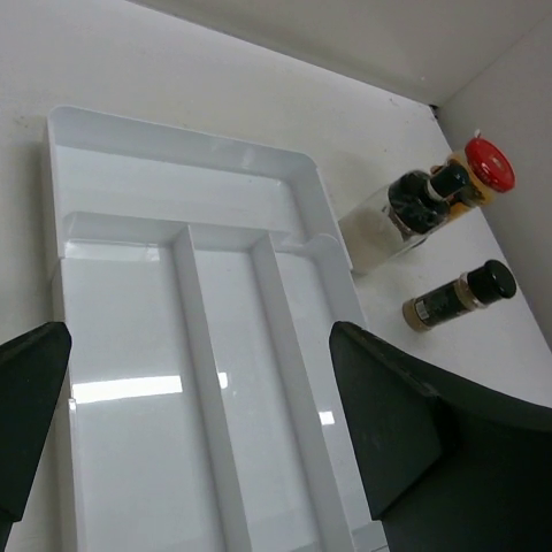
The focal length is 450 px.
The distance separating the round red lid at (490,166) from the fingertips is 428mm.
The fingertips would draw even with the small dark bottle at (488,284) after a forward move of 185mm.
For alignment with the small dark bottle at (488,284), the direction of travel is right.
